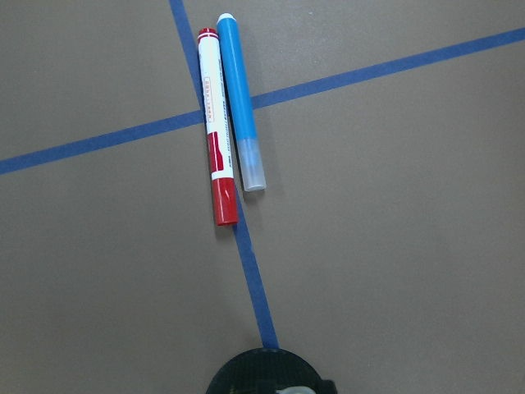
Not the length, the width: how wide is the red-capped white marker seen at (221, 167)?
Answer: 0.015m.
